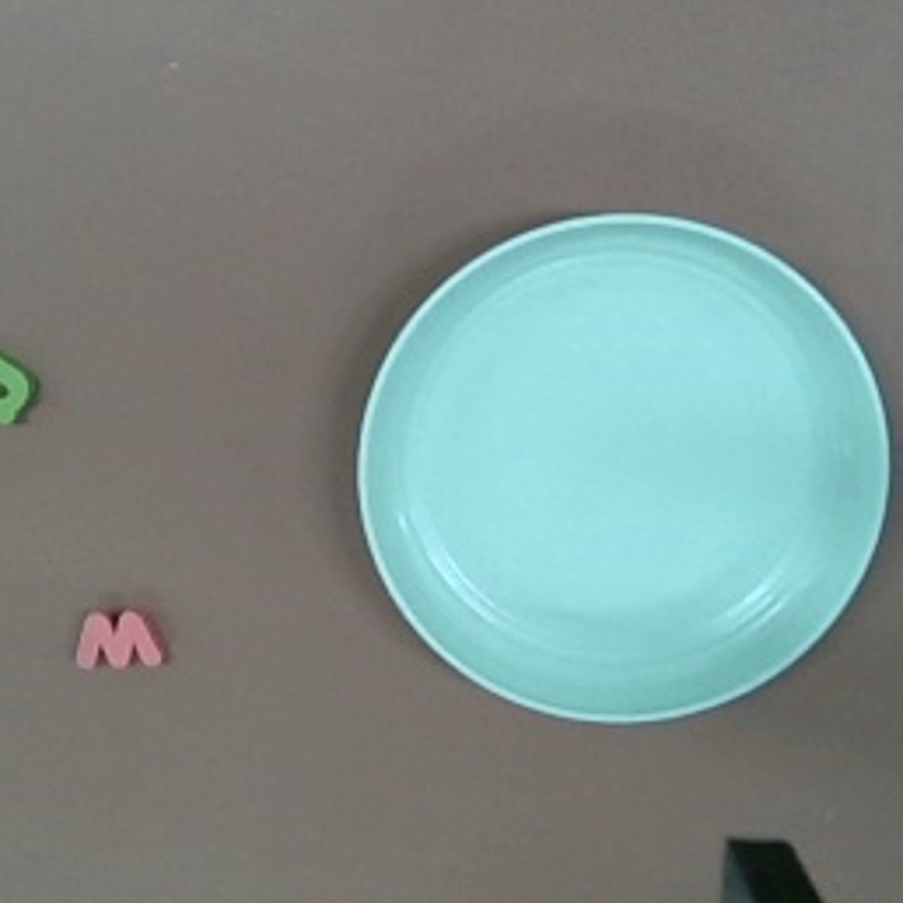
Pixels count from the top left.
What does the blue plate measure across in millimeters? ~198 mm.
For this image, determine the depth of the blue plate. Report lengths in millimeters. ~527 mm.
